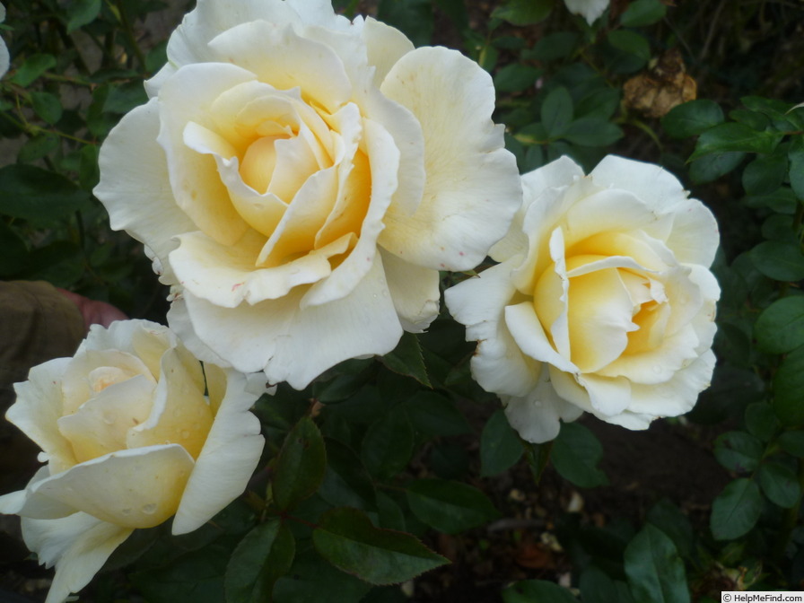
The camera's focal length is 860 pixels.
The vector from the spot at pixel column 395, row 443 to the white outer petal at column 222, row 458 has a length of 145 millimeters.
The z-distance from the camera to the cream colored rose at column 597, row 299 is 281 millimeters.
The green leaf at column 371, row 548 appears at a camera distance of 297 millimeters.
The estimated depth of the white outer petal at column 222, row 458 from the camera is 256 millimeters.
The distance between the lens and the spot at pixel column 395, row 443 is 390 millimeters.
Measured in 3D, the distance from the rose petal at column 297, row 331 to the green leaf at column 371, row 548 is 98 millimeters.
